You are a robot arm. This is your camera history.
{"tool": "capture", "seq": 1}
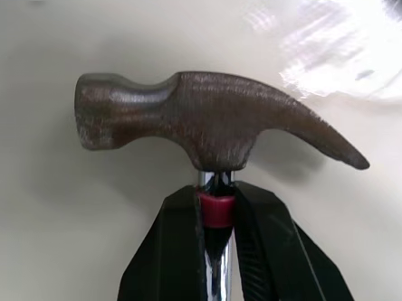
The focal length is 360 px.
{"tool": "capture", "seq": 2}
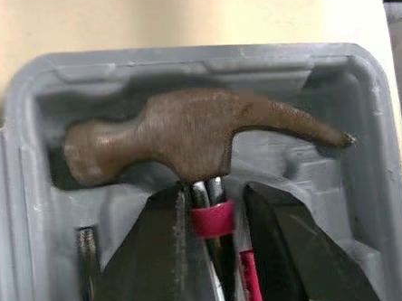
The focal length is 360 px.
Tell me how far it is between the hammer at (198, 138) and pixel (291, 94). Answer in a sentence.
Pixel (291, 94) lies at a distance from the hammer at (198, 138) of about 44 millimeters.

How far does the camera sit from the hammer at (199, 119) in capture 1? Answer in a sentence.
Along the camera's viewing axis, the hammer at (199, 119) in capture 1 is 85 millimeters out.

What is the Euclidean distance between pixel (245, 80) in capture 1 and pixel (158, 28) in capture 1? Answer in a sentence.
The Euclidean distance from pixel (245, 80) in capture 1 to pixel (158, 28) in capture 1 measures 27 millimeters.

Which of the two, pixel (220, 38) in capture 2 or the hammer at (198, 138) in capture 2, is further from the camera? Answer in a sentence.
Of pixel (220, 38) in capture 2 and the hammer at (198, 138) in capture 2, the one farther from the camera is pixel (220, 38) in capture 2.

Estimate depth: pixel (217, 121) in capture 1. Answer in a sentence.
Pixel (217, 121) in capture 1 appears at a camera distance of 85 millimeters.

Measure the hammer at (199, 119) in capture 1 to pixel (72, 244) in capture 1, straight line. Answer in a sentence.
The estimated distance from pixel (72, 244) in capture 1 to the hammer at (199, 119) in capture 1 is 49 millimeters.

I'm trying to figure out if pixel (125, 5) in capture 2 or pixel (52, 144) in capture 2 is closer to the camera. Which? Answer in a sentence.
Between pixel (125, 5) in capture 2 and pixel (52, 144) in capture 2, the lens is nearest to pixel (52, 144) in capture 2.

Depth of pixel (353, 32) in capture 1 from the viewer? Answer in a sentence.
Pixel (353, 32) in capture 1 has a depth from the camera of 104 millimeters.

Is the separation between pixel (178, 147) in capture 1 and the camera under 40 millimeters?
No

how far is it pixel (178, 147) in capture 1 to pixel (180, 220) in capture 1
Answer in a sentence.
Pixel (180, 220) in capture 1 lies at a distance from pixel (178, 147) in capture 1 of about 25 millimeters.

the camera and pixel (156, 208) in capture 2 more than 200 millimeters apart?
No

